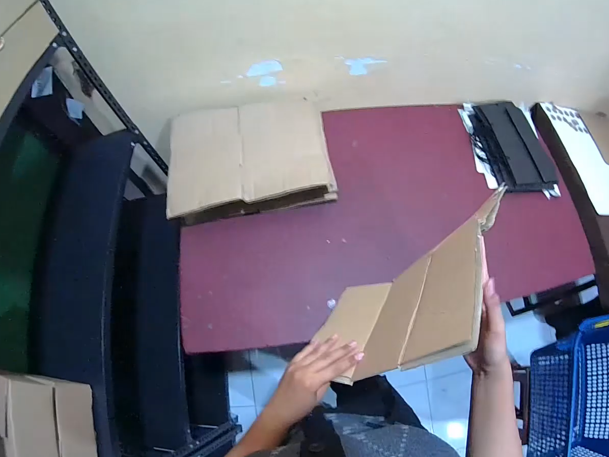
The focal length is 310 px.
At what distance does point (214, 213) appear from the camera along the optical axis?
0.771 metres

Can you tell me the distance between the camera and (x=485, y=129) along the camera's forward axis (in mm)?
823

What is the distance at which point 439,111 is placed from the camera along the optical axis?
0.889 m

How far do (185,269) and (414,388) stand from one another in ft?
3.546

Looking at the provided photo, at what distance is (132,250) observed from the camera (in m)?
0.927

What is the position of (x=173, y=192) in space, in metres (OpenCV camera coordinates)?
(-0.321, -0.091, 0.717)

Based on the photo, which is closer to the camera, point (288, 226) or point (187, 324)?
point (187, 324)

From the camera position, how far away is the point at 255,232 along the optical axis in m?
0.760

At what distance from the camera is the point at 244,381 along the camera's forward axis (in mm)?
1310

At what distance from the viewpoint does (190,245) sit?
762mm

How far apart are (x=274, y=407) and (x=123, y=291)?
69.8 cm

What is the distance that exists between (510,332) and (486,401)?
1367 millimetres

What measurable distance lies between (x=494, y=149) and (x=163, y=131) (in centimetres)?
102.5

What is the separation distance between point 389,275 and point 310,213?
0.801 feet

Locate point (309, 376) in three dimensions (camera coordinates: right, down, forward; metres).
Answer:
(0.006, 0.197, 0.385)

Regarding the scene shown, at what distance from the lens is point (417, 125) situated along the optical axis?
0.861 meters

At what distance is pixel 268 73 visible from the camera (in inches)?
29.78

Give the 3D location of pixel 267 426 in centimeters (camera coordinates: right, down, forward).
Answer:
(-5.4, 27.5, 37.1)

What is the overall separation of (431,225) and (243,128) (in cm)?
54.1
